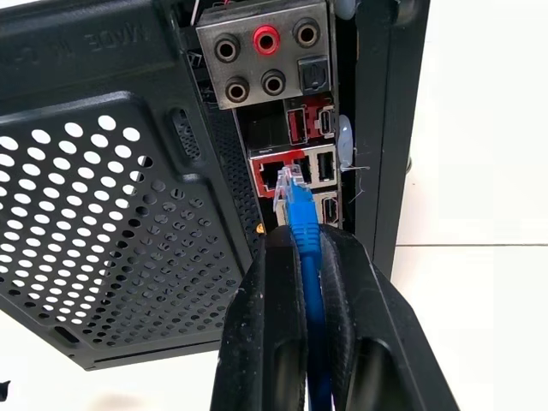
Operator: Kindly provide the distance between the red-rimmed port at <270, 177> and pixel <300, 211>. I need it in inches.
Robot: 1.4 inches
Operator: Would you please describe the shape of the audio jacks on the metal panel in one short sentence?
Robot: The audio jacks are round.
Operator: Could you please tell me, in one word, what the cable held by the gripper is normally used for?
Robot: Networking
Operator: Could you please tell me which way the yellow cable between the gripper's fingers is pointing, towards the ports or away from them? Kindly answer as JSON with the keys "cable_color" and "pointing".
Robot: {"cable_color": "blue, not yellow", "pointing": "towards the ports"}
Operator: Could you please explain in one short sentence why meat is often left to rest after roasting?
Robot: Resting lets the meat hold on to more of its juices when it is cut.
